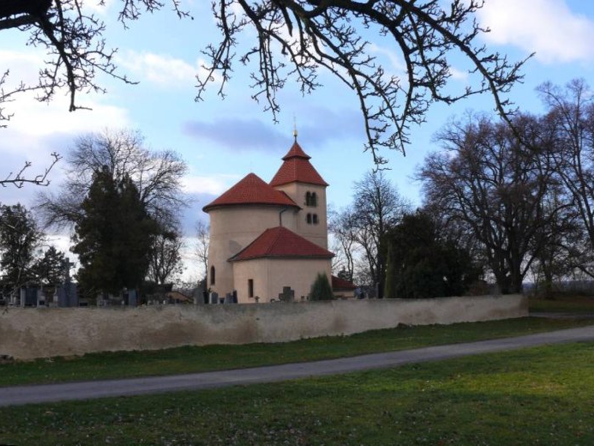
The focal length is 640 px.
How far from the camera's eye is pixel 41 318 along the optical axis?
18.3 metres

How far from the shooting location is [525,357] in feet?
53.0

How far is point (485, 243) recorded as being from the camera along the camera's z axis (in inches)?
1503

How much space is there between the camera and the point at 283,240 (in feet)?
132

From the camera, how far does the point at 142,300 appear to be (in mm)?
35775

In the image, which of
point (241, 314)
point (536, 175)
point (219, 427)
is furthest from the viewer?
point (536, 175)

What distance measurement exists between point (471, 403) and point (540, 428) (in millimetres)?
1678

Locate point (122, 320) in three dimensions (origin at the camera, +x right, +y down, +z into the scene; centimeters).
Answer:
(-544, 303, 1979)

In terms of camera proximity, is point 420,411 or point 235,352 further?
point 235,352

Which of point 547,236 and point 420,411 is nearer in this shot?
point 420,411

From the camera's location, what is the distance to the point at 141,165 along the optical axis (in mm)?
47586

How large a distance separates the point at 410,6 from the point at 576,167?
1277 inches

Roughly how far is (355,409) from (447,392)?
2.35 m

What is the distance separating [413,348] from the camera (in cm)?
1947

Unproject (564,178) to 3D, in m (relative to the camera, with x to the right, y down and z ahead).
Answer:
(14.62, -2.41, 34.79)

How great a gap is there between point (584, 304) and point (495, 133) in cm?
2536

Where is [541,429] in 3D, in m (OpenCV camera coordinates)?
(3.08, 2.60, 8.02)

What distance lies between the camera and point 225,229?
45528mm

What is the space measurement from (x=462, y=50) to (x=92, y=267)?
3779 cm

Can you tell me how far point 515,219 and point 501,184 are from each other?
3025 millimetres

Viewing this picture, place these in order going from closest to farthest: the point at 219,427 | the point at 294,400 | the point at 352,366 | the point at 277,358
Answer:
the point at 219,427, the point at 294,400, the point at 352,366, the point at 277,358

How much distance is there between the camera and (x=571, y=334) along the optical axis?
23.8 metres

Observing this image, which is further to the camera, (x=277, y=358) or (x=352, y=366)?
(x=277, y=358)
